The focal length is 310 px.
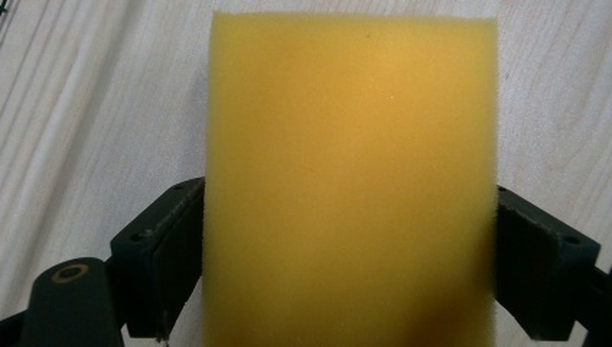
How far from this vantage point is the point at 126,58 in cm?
10.2

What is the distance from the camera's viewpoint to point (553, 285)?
0.210 feet

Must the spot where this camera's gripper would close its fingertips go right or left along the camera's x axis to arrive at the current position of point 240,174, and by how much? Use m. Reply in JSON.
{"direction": "left", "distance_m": 0.023}

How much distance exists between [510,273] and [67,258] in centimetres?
13.1

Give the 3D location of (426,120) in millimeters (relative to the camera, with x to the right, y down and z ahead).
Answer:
(29, -13, 75)

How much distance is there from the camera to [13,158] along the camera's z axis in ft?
0.333

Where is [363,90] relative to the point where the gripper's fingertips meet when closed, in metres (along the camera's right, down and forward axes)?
(0.004, -0.027, -0.040)

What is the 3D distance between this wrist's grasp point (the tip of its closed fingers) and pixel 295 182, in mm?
52

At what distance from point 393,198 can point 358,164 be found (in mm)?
10

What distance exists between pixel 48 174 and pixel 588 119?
18.0 centimetres

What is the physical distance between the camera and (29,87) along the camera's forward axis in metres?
0.101

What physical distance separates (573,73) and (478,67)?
58 millimetres

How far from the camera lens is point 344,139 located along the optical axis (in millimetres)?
74

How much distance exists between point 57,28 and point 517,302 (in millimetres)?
154

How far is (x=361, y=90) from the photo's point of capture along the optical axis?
74mm

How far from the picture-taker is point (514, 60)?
0.104 m

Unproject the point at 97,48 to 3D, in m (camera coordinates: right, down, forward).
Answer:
(-0.068, -0.041, 0.102)

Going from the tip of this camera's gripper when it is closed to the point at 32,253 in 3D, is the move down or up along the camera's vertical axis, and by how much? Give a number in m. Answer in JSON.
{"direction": "down", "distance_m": 0.019}

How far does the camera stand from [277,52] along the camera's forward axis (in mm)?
73

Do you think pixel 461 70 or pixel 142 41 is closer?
pixel 461 70

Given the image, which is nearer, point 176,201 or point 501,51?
point 176,201

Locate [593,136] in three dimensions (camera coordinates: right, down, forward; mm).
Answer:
(97, -12, 104)

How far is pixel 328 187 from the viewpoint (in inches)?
2.49

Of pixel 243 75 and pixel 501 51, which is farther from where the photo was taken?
pixel 501 51
